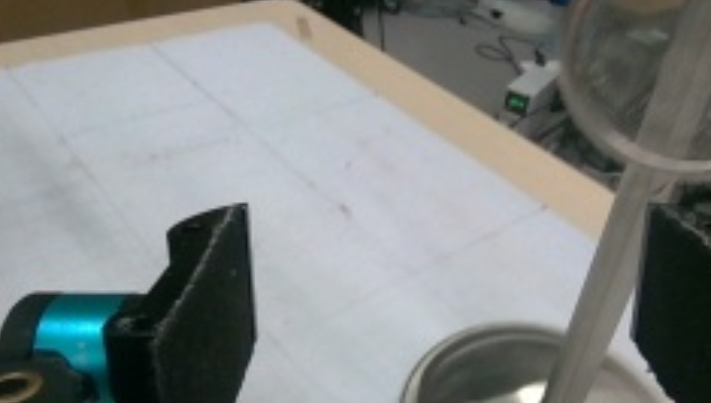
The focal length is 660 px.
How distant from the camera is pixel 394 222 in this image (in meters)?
0.449

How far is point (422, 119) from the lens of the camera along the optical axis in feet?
1.947

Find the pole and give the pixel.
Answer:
(627, 240)

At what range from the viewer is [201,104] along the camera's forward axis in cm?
56.4

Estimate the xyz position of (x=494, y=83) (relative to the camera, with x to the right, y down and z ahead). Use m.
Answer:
(0.443, -0.372, 2.086)

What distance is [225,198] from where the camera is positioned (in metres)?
0.458

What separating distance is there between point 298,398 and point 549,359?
13.6 centimetres

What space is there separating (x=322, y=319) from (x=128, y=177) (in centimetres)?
19.1

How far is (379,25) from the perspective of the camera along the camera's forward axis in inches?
94.04

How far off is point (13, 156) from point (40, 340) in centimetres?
45.5

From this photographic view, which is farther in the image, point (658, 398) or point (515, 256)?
point (515, 256)

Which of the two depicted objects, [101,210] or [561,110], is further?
[561,110]

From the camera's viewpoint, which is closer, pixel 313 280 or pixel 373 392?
pixel 373 392

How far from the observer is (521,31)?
245.6 centimetres

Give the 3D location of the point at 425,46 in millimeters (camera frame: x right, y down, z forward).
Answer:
(240, -525, 2260)

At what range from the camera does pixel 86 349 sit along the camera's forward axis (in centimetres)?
7.6

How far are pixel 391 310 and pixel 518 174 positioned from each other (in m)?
0.195

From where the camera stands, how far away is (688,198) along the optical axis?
160.6 centimetres
